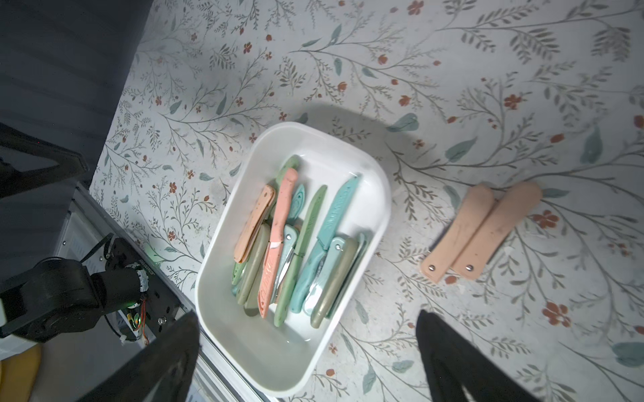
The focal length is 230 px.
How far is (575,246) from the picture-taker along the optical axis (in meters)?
0.194

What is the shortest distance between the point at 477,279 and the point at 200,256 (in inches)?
14.44

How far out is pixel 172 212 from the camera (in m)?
0.394

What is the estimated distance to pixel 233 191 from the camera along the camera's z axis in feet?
0.863

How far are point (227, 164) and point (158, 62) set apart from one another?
0.277m

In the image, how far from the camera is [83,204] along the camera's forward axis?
51.0 cm

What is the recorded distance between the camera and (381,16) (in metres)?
0.276

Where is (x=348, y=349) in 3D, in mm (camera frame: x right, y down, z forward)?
(42, 164, 260)

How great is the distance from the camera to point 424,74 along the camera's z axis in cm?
25.3

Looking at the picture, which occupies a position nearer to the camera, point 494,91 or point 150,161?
point 494,91

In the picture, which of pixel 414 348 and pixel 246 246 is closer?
pixel 414 348

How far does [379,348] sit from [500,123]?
0.820ft

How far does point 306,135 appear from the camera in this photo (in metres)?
0.257

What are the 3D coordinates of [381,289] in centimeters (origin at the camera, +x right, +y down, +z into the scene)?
(7.8, 9.7, 25.2)

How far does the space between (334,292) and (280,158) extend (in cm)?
16.5

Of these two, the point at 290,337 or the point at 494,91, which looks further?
the point at 290,337

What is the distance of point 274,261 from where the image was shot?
0.275m
